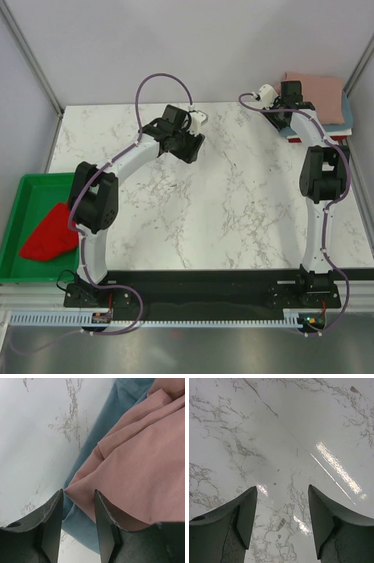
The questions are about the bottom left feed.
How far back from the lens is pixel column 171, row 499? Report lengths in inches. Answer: Roughly 7 inches from the viewpoint.
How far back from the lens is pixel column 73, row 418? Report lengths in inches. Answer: Roughly 8 inches from the viewpoint.
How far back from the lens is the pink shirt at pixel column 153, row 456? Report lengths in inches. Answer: Roughly 7 inches from the viewpoint.
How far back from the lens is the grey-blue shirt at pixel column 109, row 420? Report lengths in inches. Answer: Roughly 8 inches from the viewpoint.
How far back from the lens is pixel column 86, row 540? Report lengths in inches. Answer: Roughly 7 inches from the viewpoint.
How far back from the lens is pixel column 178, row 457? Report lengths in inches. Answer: Roughly 7 inches from the viewpoint.
